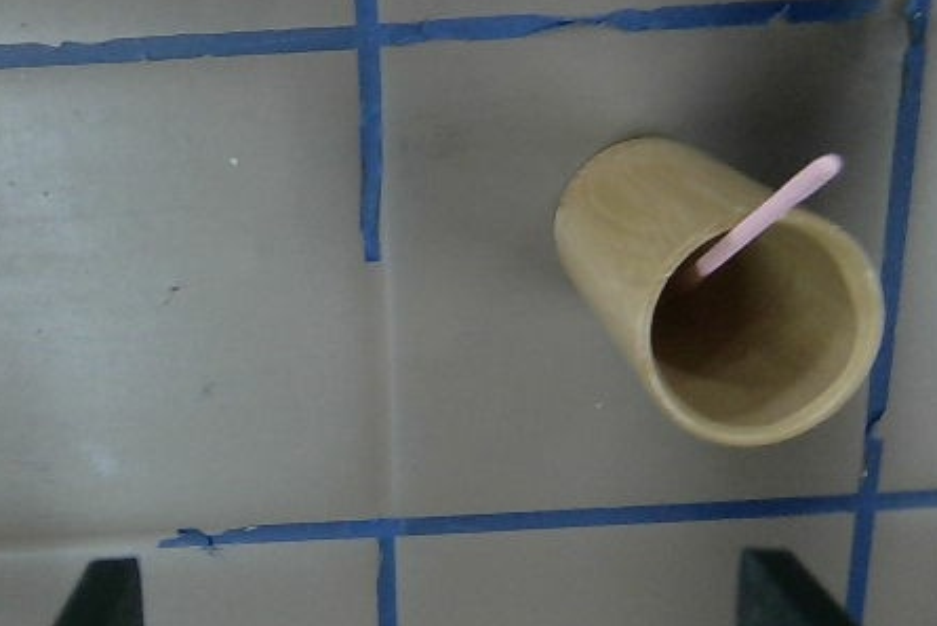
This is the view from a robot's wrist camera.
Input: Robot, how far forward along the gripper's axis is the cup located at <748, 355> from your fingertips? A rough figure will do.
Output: 0.22m
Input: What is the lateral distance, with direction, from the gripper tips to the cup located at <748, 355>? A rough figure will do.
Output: 0.14m right
